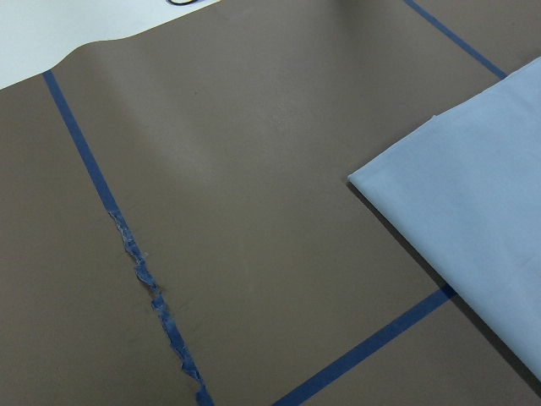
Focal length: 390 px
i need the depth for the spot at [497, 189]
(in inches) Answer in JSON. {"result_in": 13.2}
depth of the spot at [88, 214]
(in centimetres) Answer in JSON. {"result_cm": 33.7}
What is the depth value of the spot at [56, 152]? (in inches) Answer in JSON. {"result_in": 14.5}
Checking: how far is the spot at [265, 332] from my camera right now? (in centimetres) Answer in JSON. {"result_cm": 28.8}
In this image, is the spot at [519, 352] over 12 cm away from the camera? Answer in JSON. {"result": true}
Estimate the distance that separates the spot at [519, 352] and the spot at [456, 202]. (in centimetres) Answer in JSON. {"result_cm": 12.1}
